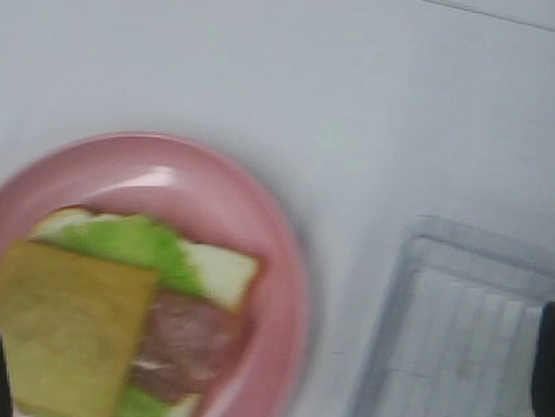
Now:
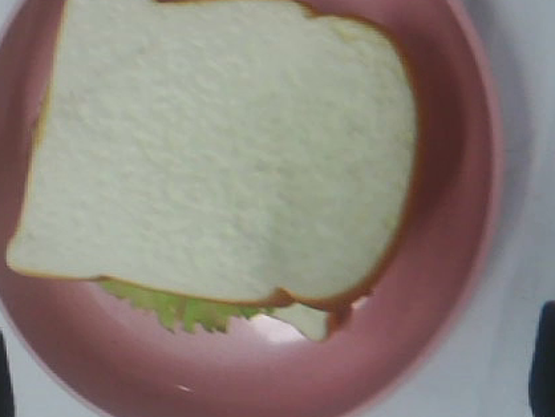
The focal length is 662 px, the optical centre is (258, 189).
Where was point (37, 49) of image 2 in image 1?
[3, 215]
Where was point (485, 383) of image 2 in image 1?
out of view
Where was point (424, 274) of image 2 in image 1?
[249, 414]
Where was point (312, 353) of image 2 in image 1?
out of view
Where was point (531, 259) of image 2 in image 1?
[316, 414]
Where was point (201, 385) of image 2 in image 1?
out of view
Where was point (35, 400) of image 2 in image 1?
out of view
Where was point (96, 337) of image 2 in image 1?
out of view
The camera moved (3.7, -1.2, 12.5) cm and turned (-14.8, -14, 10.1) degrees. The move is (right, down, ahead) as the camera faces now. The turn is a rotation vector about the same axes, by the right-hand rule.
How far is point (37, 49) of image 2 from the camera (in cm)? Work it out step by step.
Same point in image 1: (3, 215)
Lens distortion: small
Without the rotation = (3, 215) rotated by (14.8, 14, -10.1) degrees = (167, 74)
Parallax in x = 167 - 37 = 130 px
Pixels from centre = 167 - 258 = -91 px
Depth = (focal length · move right - pixels from centre · move ahead) / parallax = (662 · 3.7 - (-91) · 12.5) / 130 = (2449.4 - (-1137.5)) / 130 = 3586.9 / 130 = 27.6 cm
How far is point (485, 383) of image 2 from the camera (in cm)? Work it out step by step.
Same point in image 1: out of view, so can't triangulate
Estimated depth ≈ 24.3 cm
